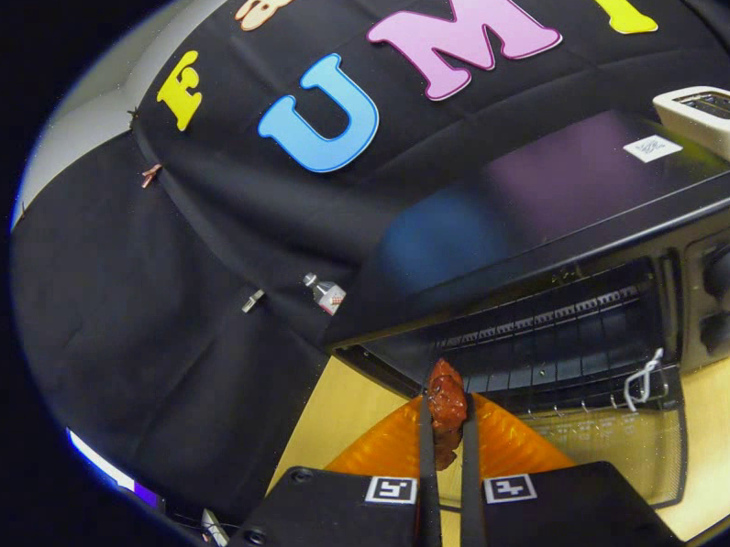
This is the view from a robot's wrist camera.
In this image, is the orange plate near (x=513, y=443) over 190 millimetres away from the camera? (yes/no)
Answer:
no
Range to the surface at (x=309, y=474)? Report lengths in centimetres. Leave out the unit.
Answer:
6.9
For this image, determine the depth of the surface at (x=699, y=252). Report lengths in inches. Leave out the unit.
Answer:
2.9
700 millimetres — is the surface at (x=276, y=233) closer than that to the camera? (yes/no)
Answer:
no
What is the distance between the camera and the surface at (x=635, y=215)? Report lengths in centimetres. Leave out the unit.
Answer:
10.0
